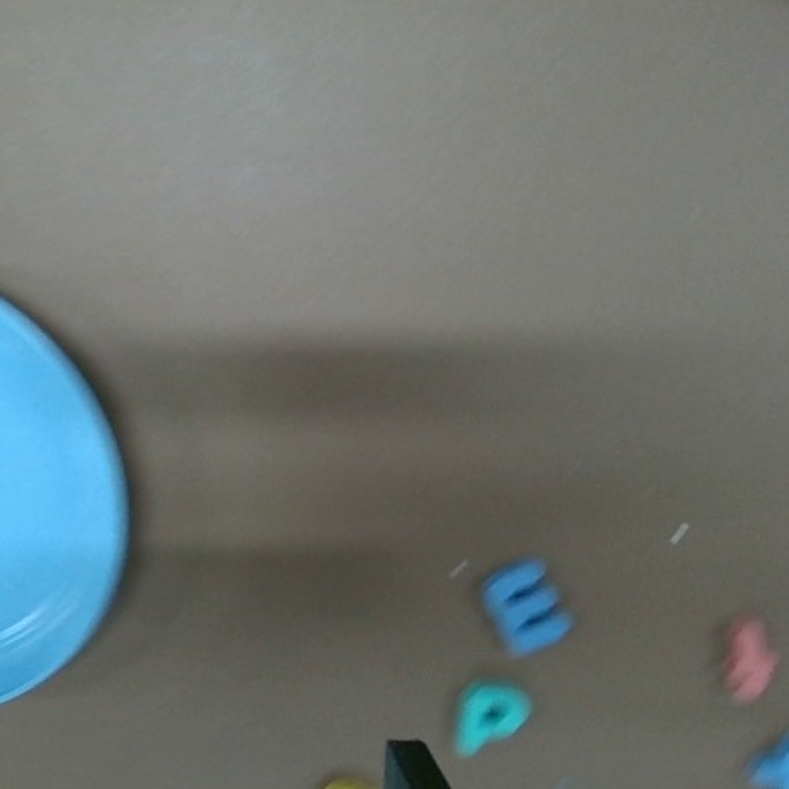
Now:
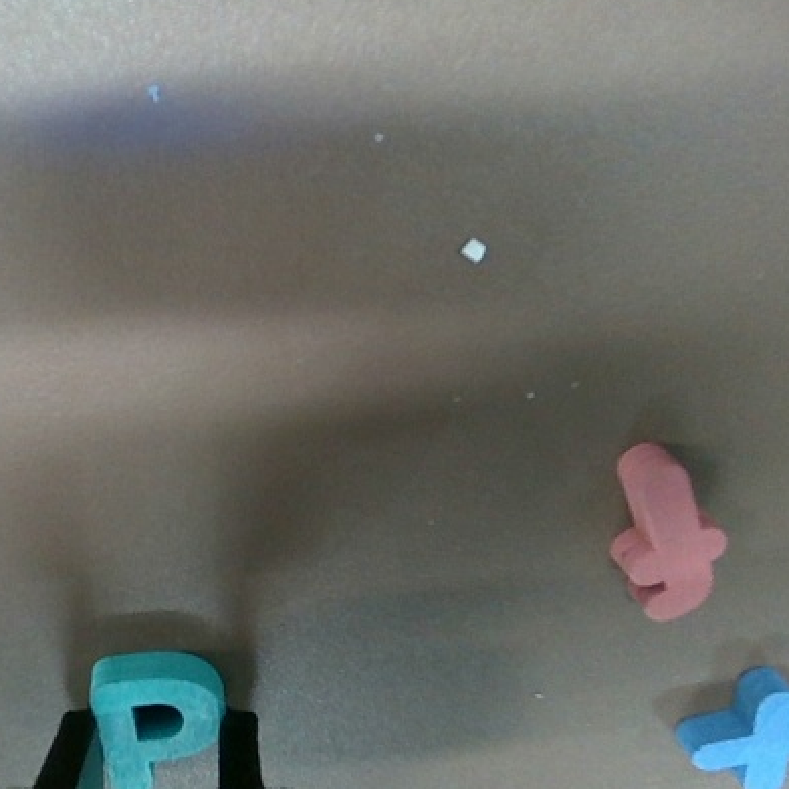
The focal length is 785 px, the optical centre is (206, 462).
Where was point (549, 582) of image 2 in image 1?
[699, 672]
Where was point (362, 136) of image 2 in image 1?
[650, 485]
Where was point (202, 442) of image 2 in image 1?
[561, 586]
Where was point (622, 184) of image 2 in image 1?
[746, 514]
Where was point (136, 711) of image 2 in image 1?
[501, 703]
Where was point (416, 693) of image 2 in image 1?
[628, 718]
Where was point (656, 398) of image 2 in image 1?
[754, 597]
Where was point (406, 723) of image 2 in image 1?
[620, 734]
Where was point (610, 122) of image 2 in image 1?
[743, 492]
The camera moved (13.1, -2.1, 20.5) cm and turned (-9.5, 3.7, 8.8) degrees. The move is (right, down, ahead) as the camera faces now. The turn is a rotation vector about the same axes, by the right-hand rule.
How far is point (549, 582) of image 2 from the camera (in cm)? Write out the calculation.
Match in image 1: (699, 672)
Lens distortion: small
Without the rotation = (699, 672) rotated by (9.5, -3.7, -8.8) degrees = (636, 464)
Parallax in y = 464 - 582 = -118 px
Pixels from centre = 464 - 462 = 2 px
Depth = (focal length × move down - pixels from centre × move ahead) / parallax = (785 × (-2.1) - 2 × 20.5) / (-118) = (-1648.5 - 41) / (-118) = -1689.5 / (-118) = 14.3 cm
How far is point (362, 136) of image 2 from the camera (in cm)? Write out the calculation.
Match in image 1: (650, 485)
Lens distortion: small
Without the rotation = (650, 485) rotated by (9.5, -3.7, -8.8) degrees = (580, 292)
Parallax in x = 580 - 362 = 218 px
Pixels from centre = 580 - 206 = 374 px
Depth = (focal length × move right - pixels from centre × move ahead) / parallax = (785 × 13.1 - 374 × 20.5) / 218 = (10283.5 - 7667) / 218 = 2616.5 / 218 = 12.0 cm
